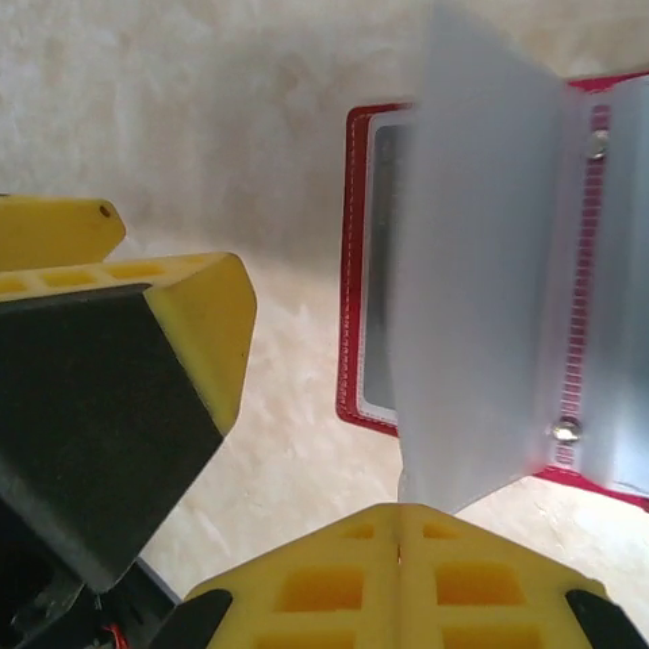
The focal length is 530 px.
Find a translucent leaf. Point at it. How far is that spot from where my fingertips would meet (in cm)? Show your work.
Where the fingertips would meet: pixel (401, 531), depth ≈ 9.3 cm
Translucent leaf: pixel (486, 271), depth ≈ 14.0 cm
Ahead = object depth − fingertip depth = 14.0 − 9.3 = 4.7 cm
Right of the fingertips ≈ 2.3 cm
Down from the fingertips ≈ -5.1 cm
Straight-line distance = √(ahead² + right² + down²) = √(4.7² + 2.3² + (-5.1)²) = 7.3 cm
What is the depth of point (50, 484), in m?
0.085
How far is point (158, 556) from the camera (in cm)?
29.5
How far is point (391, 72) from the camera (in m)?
0.166
